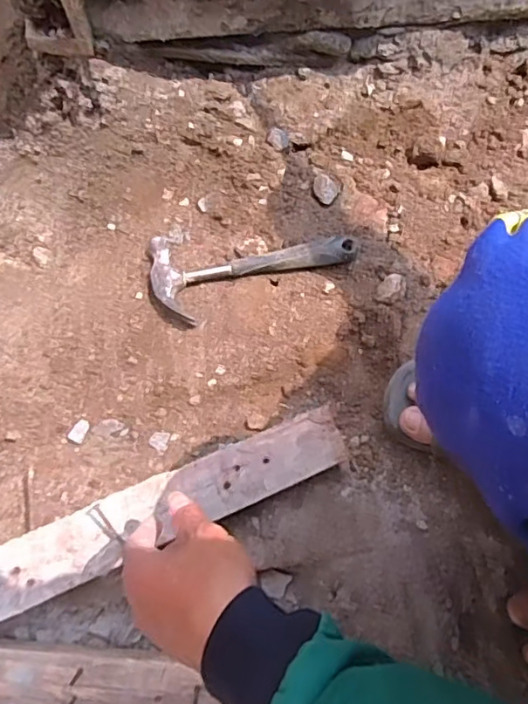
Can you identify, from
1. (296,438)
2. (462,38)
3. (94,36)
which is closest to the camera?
(296,438)

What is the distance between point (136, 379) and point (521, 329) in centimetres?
50.8

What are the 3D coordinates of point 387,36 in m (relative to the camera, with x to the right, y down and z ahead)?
(0.167, -0.431, 0.694)

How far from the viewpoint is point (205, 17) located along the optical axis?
2.118 feet

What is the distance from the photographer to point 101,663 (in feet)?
1.84

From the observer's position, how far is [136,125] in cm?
67.8

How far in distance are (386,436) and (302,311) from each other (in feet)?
0.56

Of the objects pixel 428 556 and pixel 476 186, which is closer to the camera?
pixel 428 556

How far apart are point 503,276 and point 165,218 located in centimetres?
55.3

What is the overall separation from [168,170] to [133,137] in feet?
0.19

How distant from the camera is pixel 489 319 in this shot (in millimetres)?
199

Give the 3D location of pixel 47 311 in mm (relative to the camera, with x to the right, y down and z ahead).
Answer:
(-253, -52, 683)

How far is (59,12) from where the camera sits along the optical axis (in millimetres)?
597

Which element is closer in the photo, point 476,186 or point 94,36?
point 94,36

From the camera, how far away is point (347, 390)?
650 millimetres

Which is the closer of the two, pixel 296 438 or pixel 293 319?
pixel 296 438

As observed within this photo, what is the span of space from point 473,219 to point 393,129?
0.17 meters

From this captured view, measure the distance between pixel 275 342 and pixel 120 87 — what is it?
0.36m

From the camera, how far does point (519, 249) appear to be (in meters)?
0.21

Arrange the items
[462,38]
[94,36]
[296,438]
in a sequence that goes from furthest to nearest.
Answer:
[462,38] > [94,36] > [296,438]

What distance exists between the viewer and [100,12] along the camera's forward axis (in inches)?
24.72

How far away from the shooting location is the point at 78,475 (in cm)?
61.0

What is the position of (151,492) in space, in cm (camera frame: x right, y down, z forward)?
(-10.3, 12.7, 55.8)
